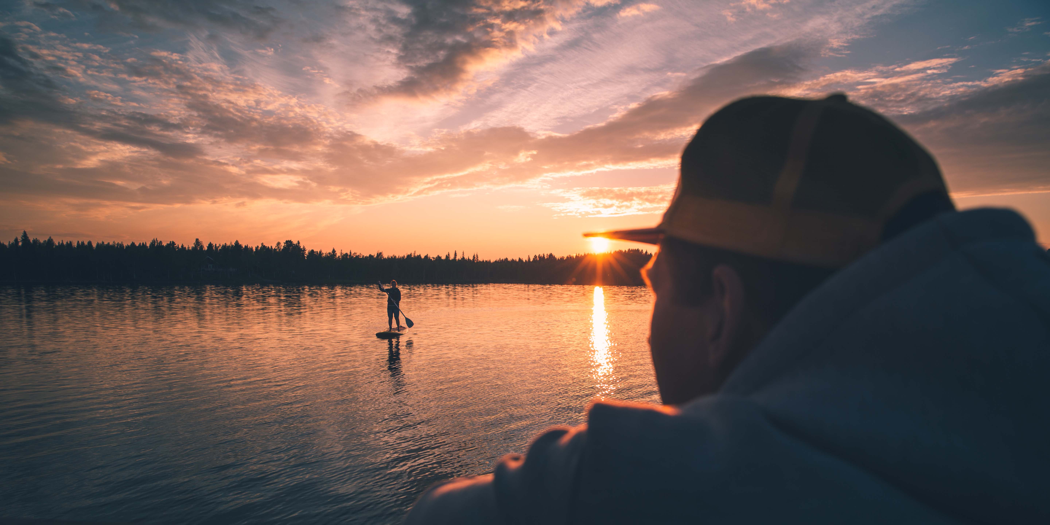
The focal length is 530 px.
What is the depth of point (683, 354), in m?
0.339
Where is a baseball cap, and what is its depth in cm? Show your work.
Location: (792, 182)
Endpoints: (584, 235), (933, 163)
Apparent size = √((933 − 584)² + (235 − 163)²) = 356 px
Physical size ≈ 20.5 cm
Distance = focal length × physical size / apparent size = 530 × 20.5 / 356 = 30.5 cm
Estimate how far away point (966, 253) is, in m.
0.255
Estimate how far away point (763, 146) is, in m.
0.317
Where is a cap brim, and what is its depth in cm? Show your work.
Location: (631, 235)
Endpoints: (584, 234), (663, 235)
Apparent size = √((663 − 584)² + (235 − 234)²) = 79 px
Physical size ≈ 6.5 cm
Distance = focal length × physical size / apparent size = 530 × 6.5 / 79 = 43.6 cm
